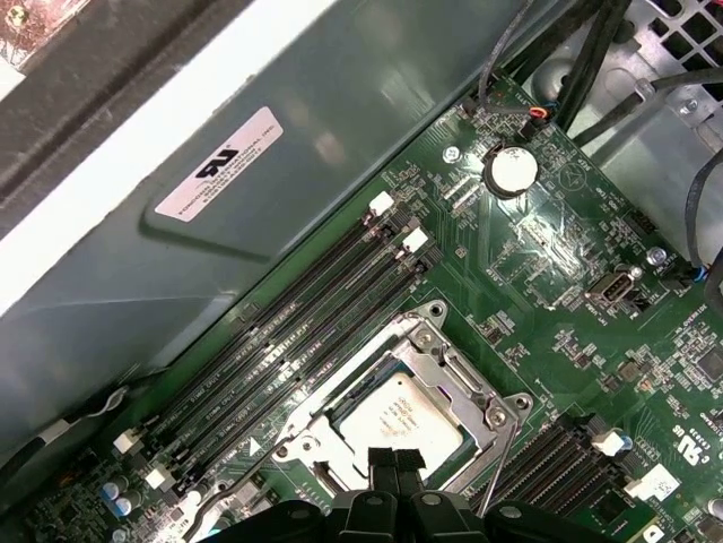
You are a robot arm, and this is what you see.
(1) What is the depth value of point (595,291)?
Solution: 19.2 centimeters, roughly.
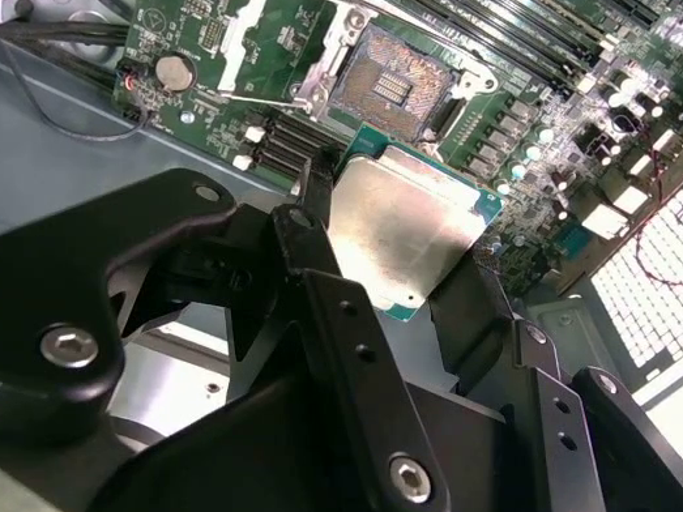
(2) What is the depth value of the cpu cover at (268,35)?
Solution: 28.3 centimeters, roughly.
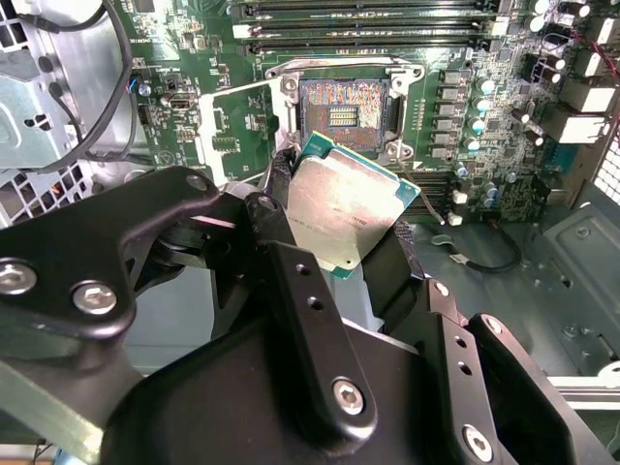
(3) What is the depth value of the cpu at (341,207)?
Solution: 14.2 centimeters, roughly.
